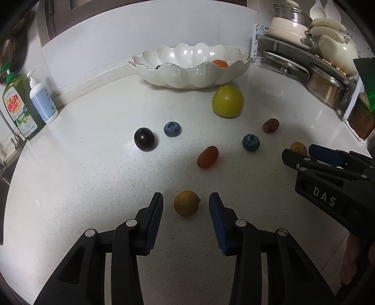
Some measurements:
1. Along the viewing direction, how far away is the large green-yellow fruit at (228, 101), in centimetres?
17.9 centimetres from the camera.
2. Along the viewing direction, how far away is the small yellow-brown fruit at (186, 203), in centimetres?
11.6 centimetres from the camera.
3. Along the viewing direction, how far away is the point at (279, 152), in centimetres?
16.3 centimetres from the camera.
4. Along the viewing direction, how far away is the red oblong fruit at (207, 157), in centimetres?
15.0 centimetres from the camera.
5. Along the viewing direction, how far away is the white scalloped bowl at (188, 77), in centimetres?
21.6 centimetres from the camera.
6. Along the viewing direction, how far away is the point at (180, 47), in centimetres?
35.3 centimetres from the camera.
